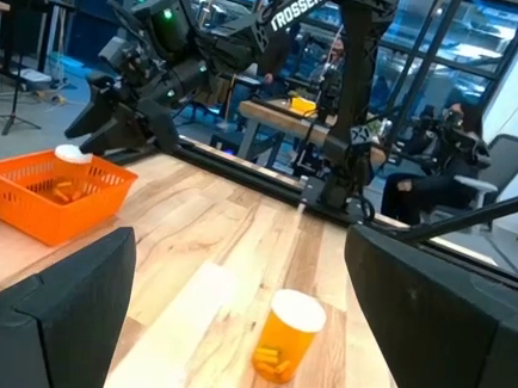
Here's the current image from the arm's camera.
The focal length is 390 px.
To line up with the gripper, the basket located at [61, 220] must be moved to the right in this image.
Vertical direction of the white cap located at [69, 154] from the basket located at [61, 220] in the frame: up
The correct sideways move for the gripper to avoid the white cap located at [69, 154] is to the right.
